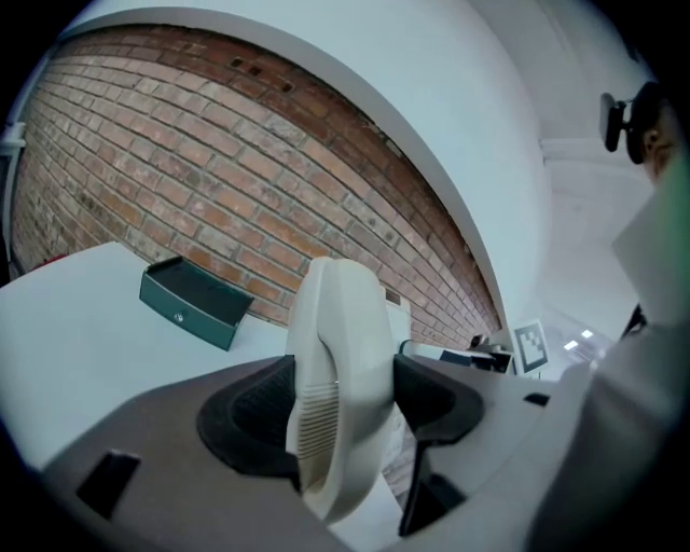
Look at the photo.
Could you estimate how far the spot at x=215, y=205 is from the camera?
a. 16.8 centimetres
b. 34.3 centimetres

b

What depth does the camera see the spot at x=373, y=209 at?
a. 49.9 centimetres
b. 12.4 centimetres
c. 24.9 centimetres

a

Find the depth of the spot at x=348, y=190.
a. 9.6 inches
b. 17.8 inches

b

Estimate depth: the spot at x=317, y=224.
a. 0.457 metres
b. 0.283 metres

a

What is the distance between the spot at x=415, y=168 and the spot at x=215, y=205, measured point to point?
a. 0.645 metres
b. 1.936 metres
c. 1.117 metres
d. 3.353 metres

a

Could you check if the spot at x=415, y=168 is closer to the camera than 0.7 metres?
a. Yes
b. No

a

